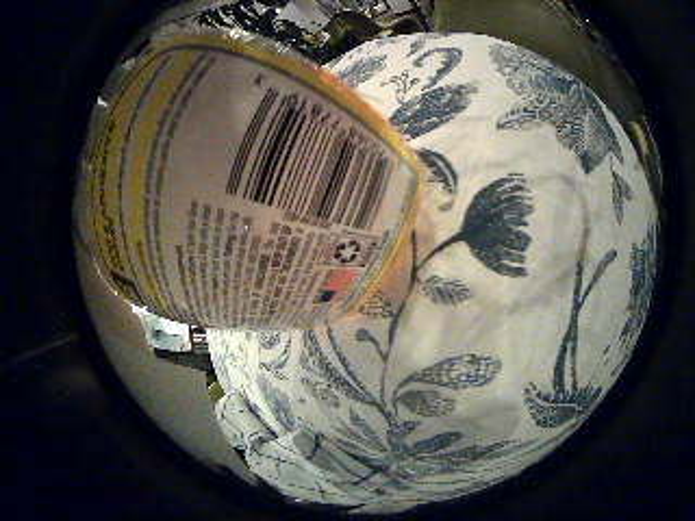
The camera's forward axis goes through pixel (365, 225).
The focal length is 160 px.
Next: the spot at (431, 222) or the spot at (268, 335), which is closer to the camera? The spot at (431, 222) is nearer the lens.
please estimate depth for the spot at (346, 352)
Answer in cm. Roughly 7.0 centimetres.
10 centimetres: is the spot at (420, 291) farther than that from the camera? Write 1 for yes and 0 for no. 0
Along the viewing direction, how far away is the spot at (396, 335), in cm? Roughly 6.1 centimetres.
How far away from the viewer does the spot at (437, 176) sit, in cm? About 7.0 centimetres from the camera.
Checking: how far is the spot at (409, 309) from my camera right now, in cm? Around 6.2 centimetres.
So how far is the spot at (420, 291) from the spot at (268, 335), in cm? Best guess: 14.0 centimetres.
